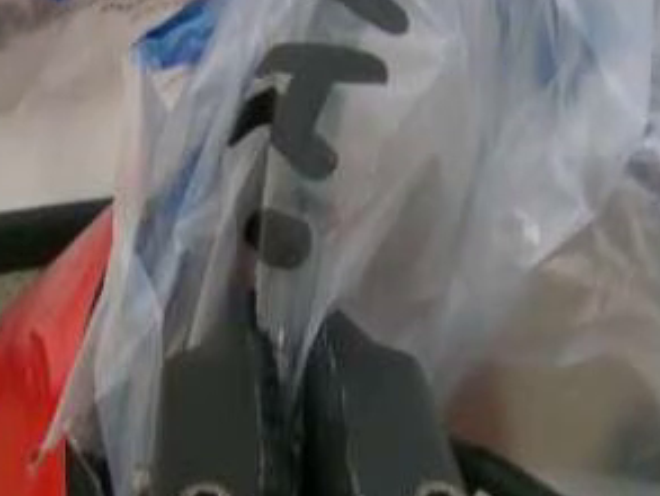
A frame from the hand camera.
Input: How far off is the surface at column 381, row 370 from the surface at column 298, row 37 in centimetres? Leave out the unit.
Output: 4.7
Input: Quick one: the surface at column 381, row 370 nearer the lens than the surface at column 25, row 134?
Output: Yes
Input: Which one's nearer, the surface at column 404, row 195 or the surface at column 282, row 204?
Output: surface at column 282, row 204
